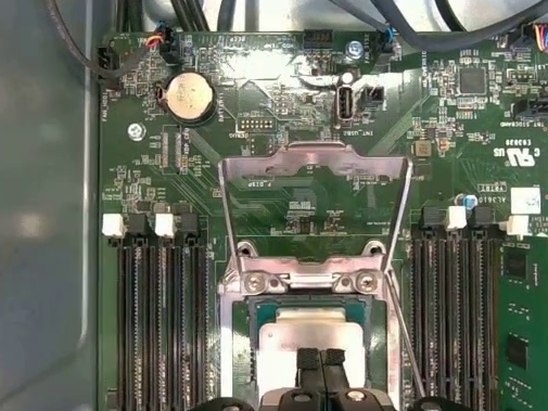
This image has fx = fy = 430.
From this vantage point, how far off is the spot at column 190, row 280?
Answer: 7.2 inches
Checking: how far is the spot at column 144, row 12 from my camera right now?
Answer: 8.1 inches
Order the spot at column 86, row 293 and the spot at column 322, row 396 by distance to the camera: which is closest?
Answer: the spot at column 322, row 396
